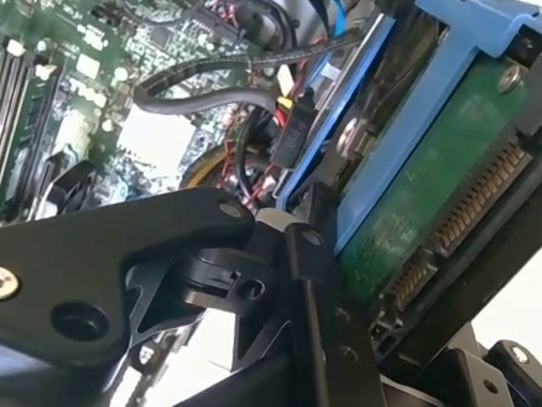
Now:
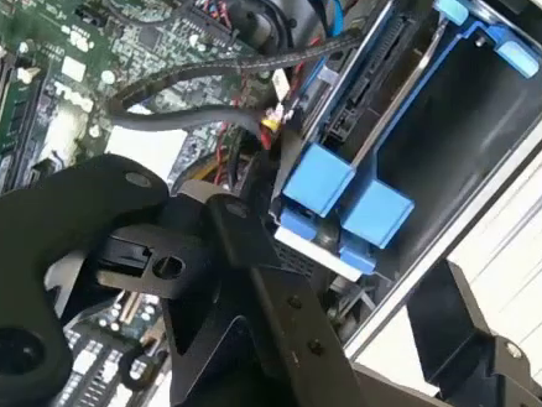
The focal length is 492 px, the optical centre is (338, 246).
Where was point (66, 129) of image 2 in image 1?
[79, 123]
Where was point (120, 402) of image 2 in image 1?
[129, 385]
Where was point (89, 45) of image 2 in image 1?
[103, 43]
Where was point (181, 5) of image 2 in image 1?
[191, 6]
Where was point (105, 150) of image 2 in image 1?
[117, 144]
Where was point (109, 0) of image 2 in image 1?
[123, 1]
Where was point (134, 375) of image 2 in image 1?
[142, 360]
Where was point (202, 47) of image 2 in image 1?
[210, 46]
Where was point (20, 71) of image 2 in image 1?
[38, 68]
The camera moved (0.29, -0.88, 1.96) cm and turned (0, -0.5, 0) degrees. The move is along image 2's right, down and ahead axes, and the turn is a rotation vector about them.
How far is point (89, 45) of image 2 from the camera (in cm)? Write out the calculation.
In image 1: (103, 43)
Lens distortion: small
Corrected for the turn = (103, 43) rotated by (0, 0.5, 0) degrees = (108, 44)
Parallax in x = 108 - 89 = 19 px
Pixels from centre = 108 - 338 = -230 px
Depth = (focal length * move right - pixels from centre * move ahead) / parallax = (492 * 0.29 - (-230) * 1.96) / 19 = (142.68 - (-450.8)) / 19 = 593.48 / 19 = 31.2 cm
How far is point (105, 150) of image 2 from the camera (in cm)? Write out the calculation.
In image 1: (117, 144)
Lens distortion: small
Corrected for the turn = (117, 144) rotated by (0, 0.5, 0) degrees = (122, 144)
Parallax in x = 122 - 105 = 17 px
Pixels from centre = 122 - 338 = -216 px
Depth = (focal length * move right - pixels from centre * move ahead) / parallax = (492 * 0.29 - (-216) * 1.96) / 17 = (142.68 - (-423.36)) / 17 = 566.04 / 17 = 33.3 cm
